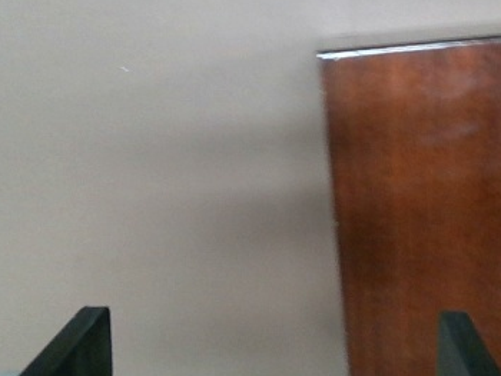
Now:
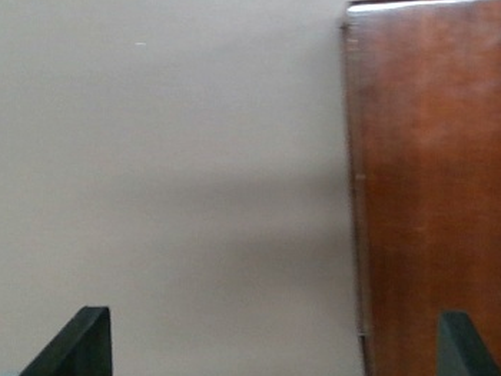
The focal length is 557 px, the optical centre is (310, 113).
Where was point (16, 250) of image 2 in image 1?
[12, 271]
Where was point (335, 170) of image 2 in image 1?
[320, 192]
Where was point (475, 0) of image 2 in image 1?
[445, 47]
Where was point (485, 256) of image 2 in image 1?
[460, 298]
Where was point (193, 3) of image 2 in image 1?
[175, 27]
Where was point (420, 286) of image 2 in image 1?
[395, 327]
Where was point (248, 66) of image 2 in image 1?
[232, 88]
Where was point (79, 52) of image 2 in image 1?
[64, 78]
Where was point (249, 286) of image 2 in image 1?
[241, 302]
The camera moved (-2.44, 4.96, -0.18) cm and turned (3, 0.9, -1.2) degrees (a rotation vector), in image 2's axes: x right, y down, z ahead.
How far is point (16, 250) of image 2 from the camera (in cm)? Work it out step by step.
Same point in image 1: (12, 271)
Lens distortion: small
Without the rotation = (12, 271) rotated by (-3, -0.9, 1.2) degrees = (-8, 298)
Parallax in y = 298 − 250 = 48 px
Pixels from centre = 298 − 113 = 185 px
Depth = (focal length × move down − pixels from centre × move ahead) ÷ parallax = (557 × 4.96 − 185 × (-0.18)) ÷ 48 = (2762.72 − (-33.3)) ÷ 48 = 2796.02 ÷ 48 = 58.3 cm
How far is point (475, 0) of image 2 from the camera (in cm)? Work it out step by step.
Same point in image 1: (445, 47)
Lens distortion: small
Without the rotation = (445, 47) rotated by (-3, -0.9, 1.2) degrees = (436, 79)
Parallax in y = 79 − 0 = 79 px
Pixels from centre = 79 − 113 = -34 px
Depth = (focal length × move down − pixels from centre × move ahead) ÷ parallax = (557 × 4.96 − (-34) × (-0.18)) ÷ 79 = (2762.72 − 6.12) ÷ 79 = 2756.6 ÷ 79 = 34.9 cm
